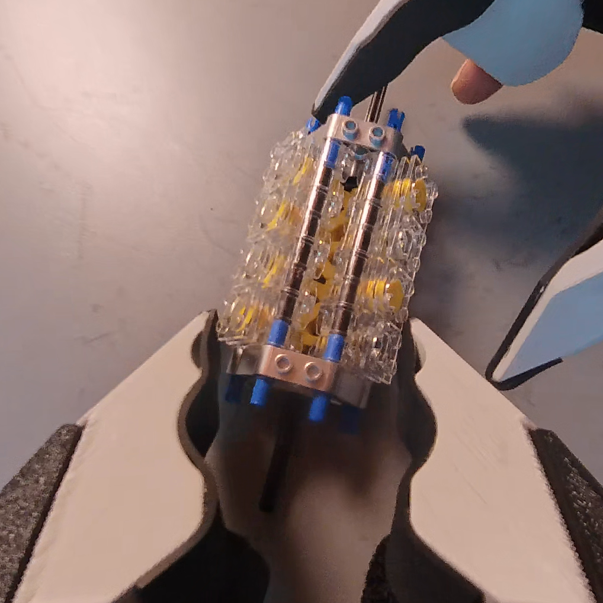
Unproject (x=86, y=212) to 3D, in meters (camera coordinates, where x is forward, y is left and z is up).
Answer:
(0.169, 0.072, 0.028)

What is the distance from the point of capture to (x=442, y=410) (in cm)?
9.4

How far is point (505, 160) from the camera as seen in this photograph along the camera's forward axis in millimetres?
177

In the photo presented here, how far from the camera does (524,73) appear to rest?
163mm

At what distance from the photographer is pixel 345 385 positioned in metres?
0.126

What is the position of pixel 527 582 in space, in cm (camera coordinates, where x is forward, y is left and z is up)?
(5.9, -3.1, -3.9)

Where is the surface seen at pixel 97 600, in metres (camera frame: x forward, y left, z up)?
(0.058, 0.027, -0.040)

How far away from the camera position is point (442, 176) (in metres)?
0.175

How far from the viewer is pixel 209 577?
0.067 m

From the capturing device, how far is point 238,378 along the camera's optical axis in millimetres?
139

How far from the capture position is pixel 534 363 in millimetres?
99

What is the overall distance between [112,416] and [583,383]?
0.139 meters

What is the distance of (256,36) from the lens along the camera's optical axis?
19.5 cm
